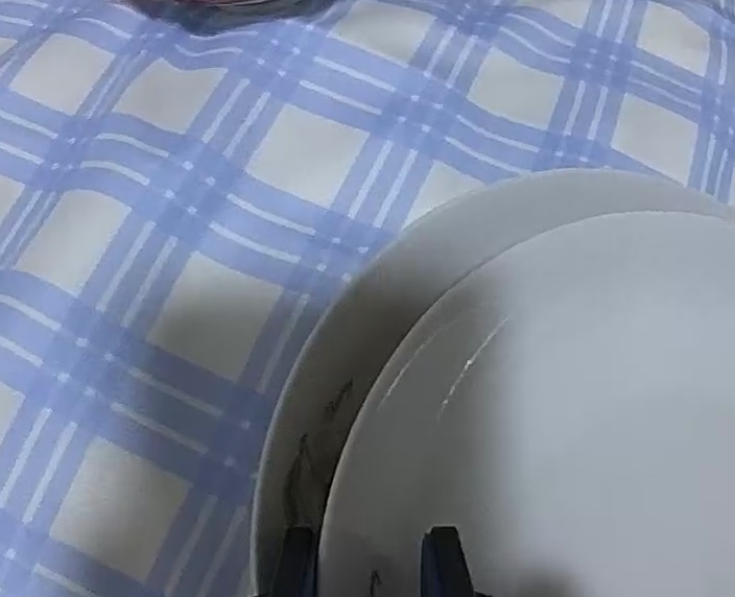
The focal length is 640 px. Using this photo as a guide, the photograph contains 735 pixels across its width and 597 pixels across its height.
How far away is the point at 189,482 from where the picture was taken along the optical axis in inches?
6.01

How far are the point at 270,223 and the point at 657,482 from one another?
12.6 cm

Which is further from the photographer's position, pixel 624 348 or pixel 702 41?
pixel 702 41

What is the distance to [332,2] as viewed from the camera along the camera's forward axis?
21.8 centimetres

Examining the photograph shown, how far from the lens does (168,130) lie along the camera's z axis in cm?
18.8

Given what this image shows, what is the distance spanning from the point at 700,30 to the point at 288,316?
202 mm

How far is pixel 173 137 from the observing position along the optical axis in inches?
7.35

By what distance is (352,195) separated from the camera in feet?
0.62

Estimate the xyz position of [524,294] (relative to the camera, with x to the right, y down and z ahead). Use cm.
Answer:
(3.5, -0.1, 14.3)

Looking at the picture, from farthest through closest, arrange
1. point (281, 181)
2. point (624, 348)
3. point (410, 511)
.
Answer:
1. point (281, 181)
2. point (624, 348)
3. point (410, 511)

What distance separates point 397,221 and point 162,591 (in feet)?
0.39

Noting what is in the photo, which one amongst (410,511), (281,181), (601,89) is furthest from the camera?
(601,89)

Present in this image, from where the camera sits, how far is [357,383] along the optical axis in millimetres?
137

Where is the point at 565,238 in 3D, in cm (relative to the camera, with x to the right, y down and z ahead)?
(4.6, -1.5, 14.5)

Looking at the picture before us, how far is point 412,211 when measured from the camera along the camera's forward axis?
0.616 ft

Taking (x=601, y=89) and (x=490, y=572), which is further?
(x=601, y=89)

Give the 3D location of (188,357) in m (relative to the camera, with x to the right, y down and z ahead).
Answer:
(-0.047, 0.015, 0.166)

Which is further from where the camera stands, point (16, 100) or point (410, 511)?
point (16, 100)

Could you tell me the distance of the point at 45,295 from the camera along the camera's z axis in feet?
0.53

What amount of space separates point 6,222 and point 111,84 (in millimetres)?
58

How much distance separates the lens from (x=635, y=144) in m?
0.20

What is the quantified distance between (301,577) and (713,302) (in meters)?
0.12

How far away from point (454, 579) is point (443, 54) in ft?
0.57
